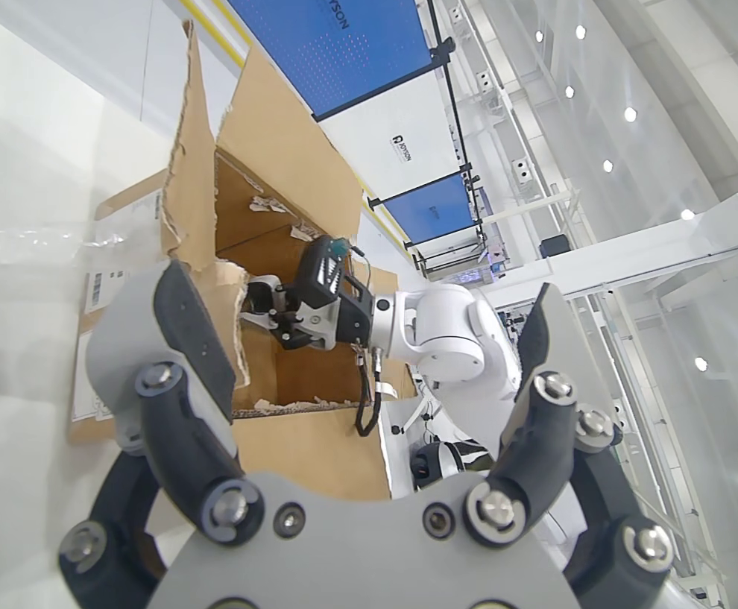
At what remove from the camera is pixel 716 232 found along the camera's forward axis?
531.9cm

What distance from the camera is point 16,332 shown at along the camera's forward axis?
27.6 centimetres

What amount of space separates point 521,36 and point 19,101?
32.584ft

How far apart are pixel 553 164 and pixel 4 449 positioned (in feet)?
28.83

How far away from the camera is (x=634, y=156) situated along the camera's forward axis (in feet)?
21.31

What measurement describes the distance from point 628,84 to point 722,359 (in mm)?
5389

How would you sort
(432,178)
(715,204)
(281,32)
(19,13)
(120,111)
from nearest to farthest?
(120,111), (19,13), (281,32), (432,178), (715,204)

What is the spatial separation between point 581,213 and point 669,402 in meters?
3.99

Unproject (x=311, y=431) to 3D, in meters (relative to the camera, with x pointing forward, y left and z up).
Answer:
(0.350, 0.054, -0.120)

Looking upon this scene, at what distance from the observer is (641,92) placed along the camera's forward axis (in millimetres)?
6048

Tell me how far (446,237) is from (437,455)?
3.17 m

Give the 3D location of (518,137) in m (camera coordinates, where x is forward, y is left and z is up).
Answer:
(7.058, -3.100, 3.456)

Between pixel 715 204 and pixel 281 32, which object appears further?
pixel 715 204

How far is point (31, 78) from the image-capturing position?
0.31 meters

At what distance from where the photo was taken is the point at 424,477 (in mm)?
2792

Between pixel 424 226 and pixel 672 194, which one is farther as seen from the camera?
pixel 672 194

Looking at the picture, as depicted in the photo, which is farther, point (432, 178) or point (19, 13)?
point (432, 178)

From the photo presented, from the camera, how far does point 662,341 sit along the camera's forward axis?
6943 mm

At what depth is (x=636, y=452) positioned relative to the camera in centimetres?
686.5

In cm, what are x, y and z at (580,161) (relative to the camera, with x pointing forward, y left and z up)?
(715.8, -443.7, 299.6)

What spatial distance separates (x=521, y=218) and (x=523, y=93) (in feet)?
9.81

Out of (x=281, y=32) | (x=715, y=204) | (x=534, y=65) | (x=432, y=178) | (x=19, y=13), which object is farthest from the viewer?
(x=534, y=65)

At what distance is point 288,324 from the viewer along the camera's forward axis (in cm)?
40.0
